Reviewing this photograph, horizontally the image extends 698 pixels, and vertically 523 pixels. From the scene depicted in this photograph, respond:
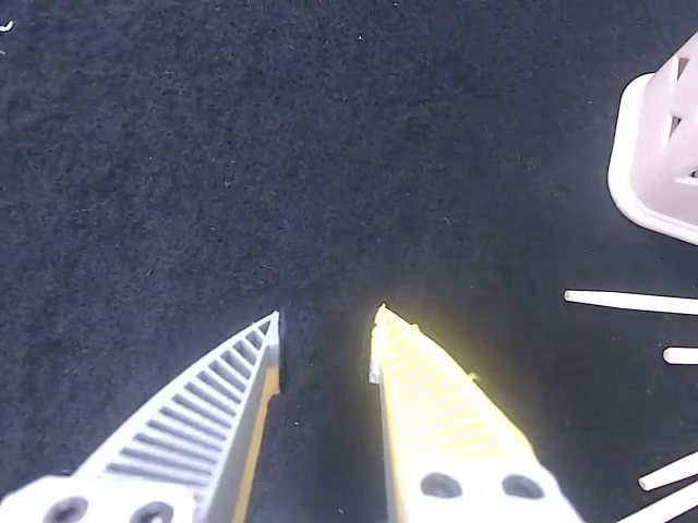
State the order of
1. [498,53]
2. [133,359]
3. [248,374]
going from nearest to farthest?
1. [248,374]
2. [133,359]
3. [498,53]

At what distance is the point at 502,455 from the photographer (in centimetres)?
8.1

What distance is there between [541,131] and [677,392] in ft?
0.349

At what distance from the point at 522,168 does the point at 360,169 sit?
2.48 inches

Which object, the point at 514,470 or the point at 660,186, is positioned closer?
the point at 514,470

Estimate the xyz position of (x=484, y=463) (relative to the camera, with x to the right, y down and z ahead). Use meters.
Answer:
(0.023, 0.033, 0.078)

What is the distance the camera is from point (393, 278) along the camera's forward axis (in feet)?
0.574

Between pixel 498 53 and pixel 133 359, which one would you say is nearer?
pixel 133 359

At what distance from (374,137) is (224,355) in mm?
113

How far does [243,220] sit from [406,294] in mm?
63

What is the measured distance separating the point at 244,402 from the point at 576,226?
0.146m

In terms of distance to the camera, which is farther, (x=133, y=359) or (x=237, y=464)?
(x=133, y=359)

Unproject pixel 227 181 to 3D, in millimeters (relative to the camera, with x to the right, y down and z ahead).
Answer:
(-40, -27, 180)

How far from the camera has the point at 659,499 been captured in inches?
6.29

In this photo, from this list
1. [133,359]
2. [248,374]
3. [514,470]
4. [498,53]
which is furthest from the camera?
[498,53]

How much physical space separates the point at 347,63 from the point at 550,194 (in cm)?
9.4

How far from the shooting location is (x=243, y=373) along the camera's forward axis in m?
0.106

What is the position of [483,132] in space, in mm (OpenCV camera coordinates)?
(58, -48, 195)

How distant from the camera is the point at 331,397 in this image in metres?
0.162

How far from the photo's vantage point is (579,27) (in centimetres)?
21.3

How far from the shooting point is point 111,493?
6.7cm

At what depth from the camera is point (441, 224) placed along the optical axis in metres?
0.182

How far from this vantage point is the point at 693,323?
0.585 feet
